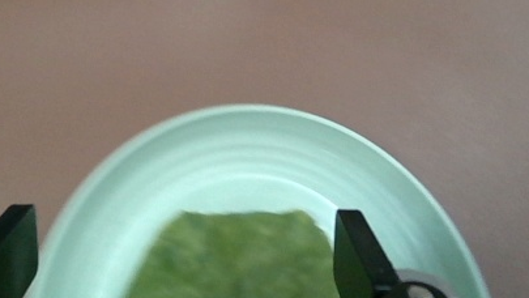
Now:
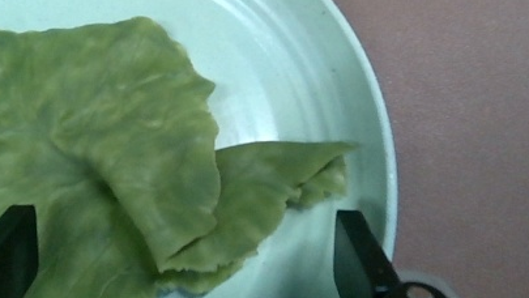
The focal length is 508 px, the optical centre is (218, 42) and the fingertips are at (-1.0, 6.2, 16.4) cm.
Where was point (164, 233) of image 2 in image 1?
out of view
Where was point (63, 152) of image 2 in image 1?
out of view
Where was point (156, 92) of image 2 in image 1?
[314, 274]
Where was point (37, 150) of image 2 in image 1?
out of view
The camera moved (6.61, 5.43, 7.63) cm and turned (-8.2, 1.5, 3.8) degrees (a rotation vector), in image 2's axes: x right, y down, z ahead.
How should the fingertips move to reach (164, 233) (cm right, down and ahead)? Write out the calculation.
In image 1: out of view, so can't triangulate
Depth ≈ 14.4 cm
Right of the camera = (x − centre x) × depth ÷ focal length = (164 − 218) × 14.4 ÷ 508 = -1.5 cm
Down from the camera = (y − centre y) × depth ÷ focal length = (233 − 42) × 14.4 ÷ 508 = 5.4 cm
From the fingertips = (right, down, depth) − fingertips = (-1.5, 5.4, 14.4) − (-1.0, 6.2, 16.4) = (-0.5, -0.8, -2.0) cm
If I closed now, would that point be between the fingertips? yes
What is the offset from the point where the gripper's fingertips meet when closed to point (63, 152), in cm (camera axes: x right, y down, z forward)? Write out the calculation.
In image 1: out of view, so can't triangulate
Depth ≈ 16.2 cm
Right of the camera = (x − centre x) × depth ÷ focal length = (63 − 218) × 16.2 ÷ 508 = -4.9 cm
Down from the camera = (y − centre y) × depth ÷ focal length = (152 − 42) × 16.2 ÷ 508 = 3.5 cm
From the fingertips = (right, down, depth) − fingertips = (-4.9, 3.5, 16.2) − (-1.0, 6.2, 16.4) = (-3.9, -2.7, -0.2) cm
If I closed now, would that point be between the fingertips? no
